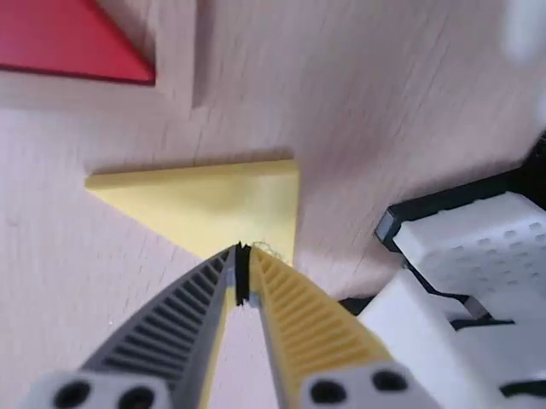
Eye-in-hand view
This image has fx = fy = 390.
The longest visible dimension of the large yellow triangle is 0.063 m.
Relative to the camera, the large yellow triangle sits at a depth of 0.140 m.
